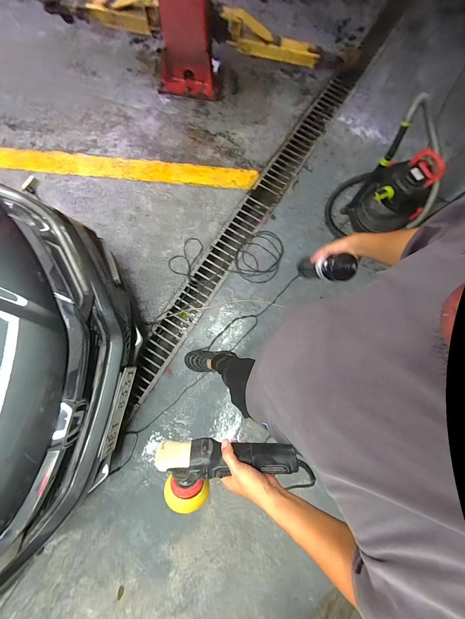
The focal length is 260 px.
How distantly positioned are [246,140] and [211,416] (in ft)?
6.041

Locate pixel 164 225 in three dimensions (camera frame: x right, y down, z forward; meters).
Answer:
(-0.457, -0.559, 1.734)

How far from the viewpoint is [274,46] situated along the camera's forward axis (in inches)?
68.49

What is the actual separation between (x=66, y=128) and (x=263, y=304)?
1.884m

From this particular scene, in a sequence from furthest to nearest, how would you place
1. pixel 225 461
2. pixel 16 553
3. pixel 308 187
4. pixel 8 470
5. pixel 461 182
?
pixel 308 187, pixel 461 182, pixel 8 470, pixel 16 553, pixel 225 461

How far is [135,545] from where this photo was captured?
4.539 feet

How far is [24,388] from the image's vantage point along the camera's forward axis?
1396 millimetres

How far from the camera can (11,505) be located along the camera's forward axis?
42.27 inches

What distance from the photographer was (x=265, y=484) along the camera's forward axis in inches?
19.84

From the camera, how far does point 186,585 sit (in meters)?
1.332

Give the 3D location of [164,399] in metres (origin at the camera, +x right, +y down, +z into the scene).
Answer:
(-0.402, 0.535, 1.535)

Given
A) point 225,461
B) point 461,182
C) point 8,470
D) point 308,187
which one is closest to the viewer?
point 225,461

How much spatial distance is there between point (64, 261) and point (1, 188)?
0.317 metres

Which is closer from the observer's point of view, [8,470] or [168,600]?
[8,470]

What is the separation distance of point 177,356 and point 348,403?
4.505 ft

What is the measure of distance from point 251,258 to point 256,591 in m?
1.820

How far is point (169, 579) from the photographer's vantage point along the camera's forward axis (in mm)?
1332

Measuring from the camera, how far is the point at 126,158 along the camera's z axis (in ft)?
5.953

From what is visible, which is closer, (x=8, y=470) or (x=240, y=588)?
(x=8, y=470)

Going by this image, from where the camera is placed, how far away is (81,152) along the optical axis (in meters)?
1.819

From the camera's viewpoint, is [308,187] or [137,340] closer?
[137,340]

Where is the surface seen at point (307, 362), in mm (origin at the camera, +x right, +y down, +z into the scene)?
(117, 84, 408)

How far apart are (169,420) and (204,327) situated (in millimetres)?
576
